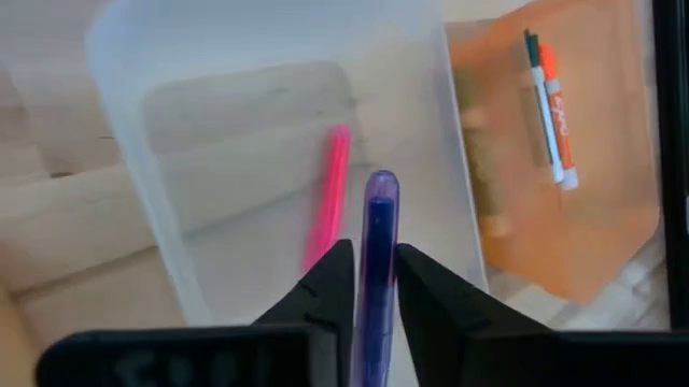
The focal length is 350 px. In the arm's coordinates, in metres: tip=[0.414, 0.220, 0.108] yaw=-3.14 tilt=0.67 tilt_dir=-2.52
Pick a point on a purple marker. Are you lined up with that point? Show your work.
Purple marker: pixel (376, 242)
Going straight down, the gripper lands at: (276, 236)
Error right in the image ≈ -0.007 m, ignoring height (the point only appears right of the landing spot because of the viewpoint)
Error up in the image ≈ 0.006 m
Image right, in the arm's axes = (cos(yaw), sin(yaw)) = (cos(-3.14), sin(-3.14)) = (-1.000, -0.002)
Image up, in the arm's axes = (-sin(yaw), cos(yaw)) = (0.002, -1.000)
Move = error right * image right + error up * image up = -0.007 * (-1.000, -0.002) + 0.006 * (0.002, -1.000) = (0.007, -0.006) m
Target = tip + move = (0.414, 0.220) + (0.007, -0.006) = (0.421, 0.214) m
Distance to move = sqrt(0.007^2 + (-0.006)^2) = 0.009 m
Lined up (within 0.02 m)? 0.009 < 0.02, so yes
